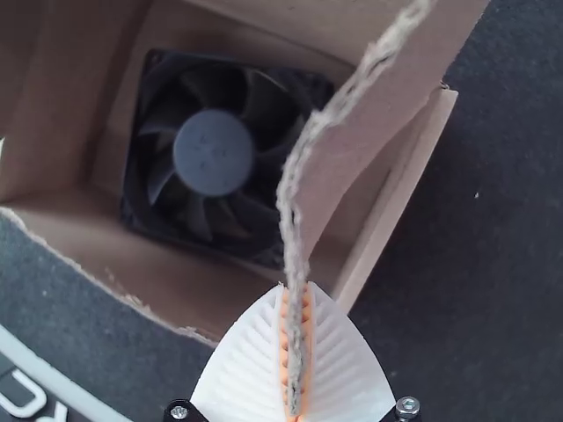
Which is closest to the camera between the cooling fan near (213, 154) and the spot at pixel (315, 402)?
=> the spot at pixel (315, 402)
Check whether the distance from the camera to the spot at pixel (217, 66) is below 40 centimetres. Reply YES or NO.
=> YES
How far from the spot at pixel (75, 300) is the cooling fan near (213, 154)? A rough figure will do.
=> about 16 centimetres
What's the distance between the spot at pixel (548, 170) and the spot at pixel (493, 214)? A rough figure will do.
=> about 4 centimetres
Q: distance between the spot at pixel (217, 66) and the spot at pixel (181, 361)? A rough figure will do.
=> about 18 centimetres
